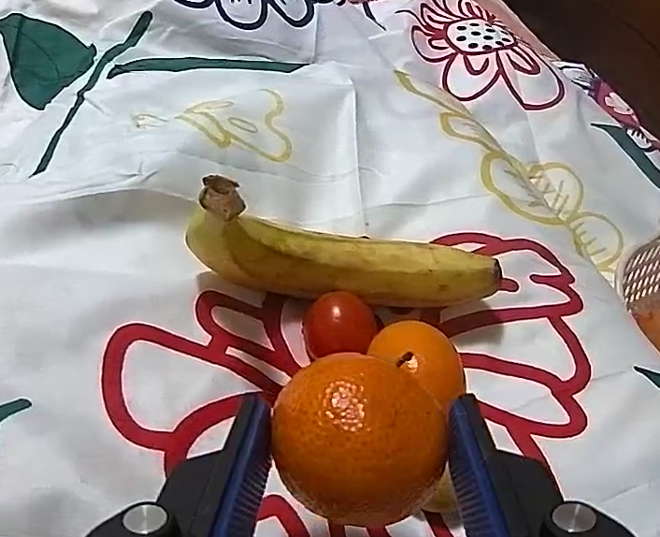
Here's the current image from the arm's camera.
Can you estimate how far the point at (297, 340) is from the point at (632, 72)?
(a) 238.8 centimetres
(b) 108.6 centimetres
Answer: a
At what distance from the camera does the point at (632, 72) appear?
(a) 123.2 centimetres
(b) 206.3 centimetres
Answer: b
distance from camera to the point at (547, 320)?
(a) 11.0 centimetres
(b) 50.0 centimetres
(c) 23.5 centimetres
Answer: c
